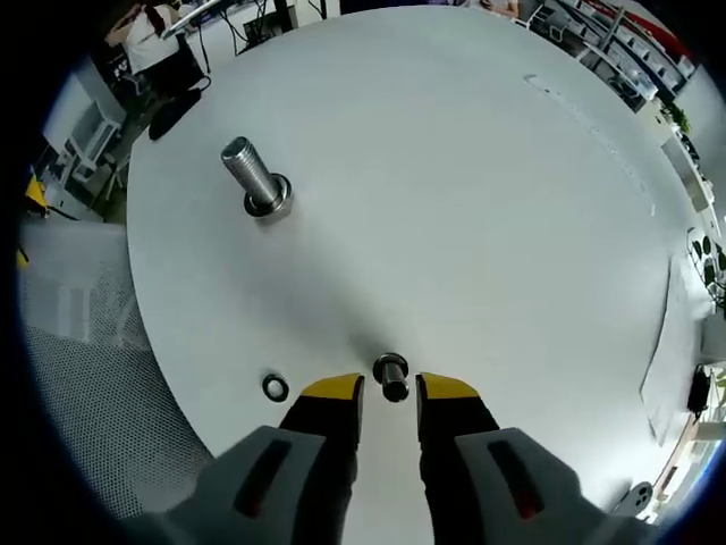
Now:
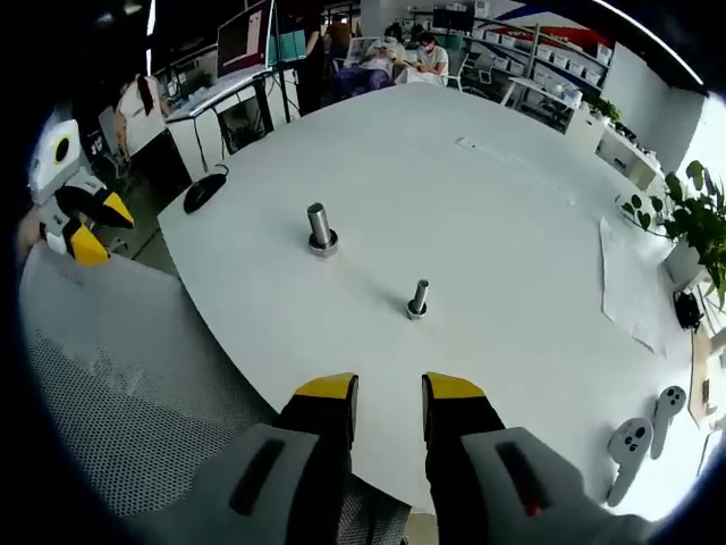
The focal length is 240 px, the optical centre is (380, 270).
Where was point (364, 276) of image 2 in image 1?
[322, 269]
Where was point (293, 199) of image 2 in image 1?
[261, 118]
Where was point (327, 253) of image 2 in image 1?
[272, 218]
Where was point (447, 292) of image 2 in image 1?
[458, 331]
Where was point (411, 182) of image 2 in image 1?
[447, 109]
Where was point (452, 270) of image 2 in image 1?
[479, 289]
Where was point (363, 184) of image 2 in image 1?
[369, 101]
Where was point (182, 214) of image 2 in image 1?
[147, 139]
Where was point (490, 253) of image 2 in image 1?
[547, 268]
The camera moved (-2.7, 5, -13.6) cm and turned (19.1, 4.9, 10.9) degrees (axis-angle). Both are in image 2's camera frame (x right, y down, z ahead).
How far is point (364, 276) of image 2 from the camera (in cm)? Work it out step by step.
Match in image 1: (322, 269)
Lens distortion: small
Corrected for the turn = (322, 269) rotated by (-19.1, -4.9, -10.9) degrees = (304, 367)
Shift in y = 367 - 276 = 91 px
Pixels from centre = 367 - 270 = 97 px
Depth = (focal length × move down - pixels from centre × move ahead) / shift = (240 × 5 - 97 × (-13.6)) / 91 = (1200 - (-1319.2)) / 91 = 2519.2 / 91 = 27.7 cm
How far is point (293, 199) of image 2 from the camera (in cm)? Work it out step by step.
Match in image 1: (261, 118)
Lens distortion: too large to triangulate
Depth ≈ 35.9 cm
